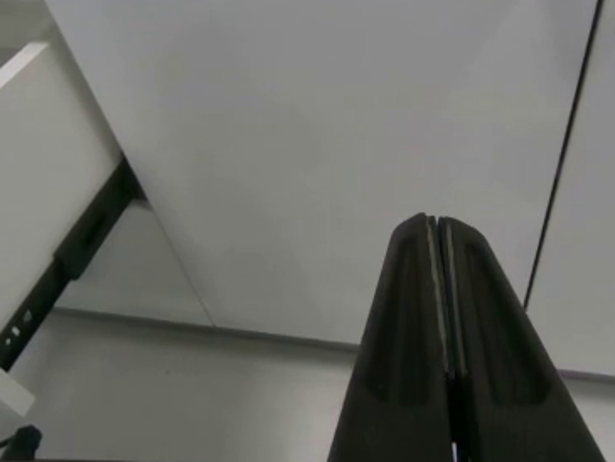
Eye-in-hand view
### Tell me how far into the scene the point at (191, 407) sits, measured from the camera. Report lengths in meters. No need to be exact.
The point at (191, 407) lies at roughly 0.78 meters from the camera.

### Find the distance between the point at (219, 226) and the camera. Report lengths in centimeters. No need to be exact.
The range from the camera to the point at (219, 226) is 60 centimeters.

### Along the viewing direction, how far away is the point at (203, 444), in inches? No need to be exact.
The camera sees the point at (203, 444) at a depth of 29 inches.

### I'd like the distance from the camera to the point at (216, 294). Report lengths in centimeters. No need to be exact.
The point at (216, 294) lies at roughly 71 centimeters from the camera.

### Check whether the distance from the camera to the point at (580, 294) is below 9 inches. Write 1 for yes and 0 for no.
0

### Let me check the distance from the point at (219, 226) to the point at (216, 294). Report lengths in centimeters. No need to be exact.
The actual distance between the point at (219, 226) and the point at (216, 294) is close to 14 centimeters.

